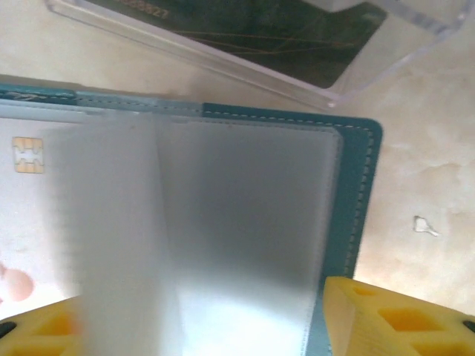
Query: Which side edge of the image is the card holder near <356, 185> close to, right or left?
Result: right
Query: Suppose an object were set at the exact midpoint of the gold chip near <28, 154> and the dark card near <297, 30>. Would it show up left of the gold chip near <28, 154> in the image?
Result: no
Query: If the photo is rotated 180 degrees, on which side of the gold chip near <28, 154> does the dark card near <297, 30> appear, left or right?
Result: left
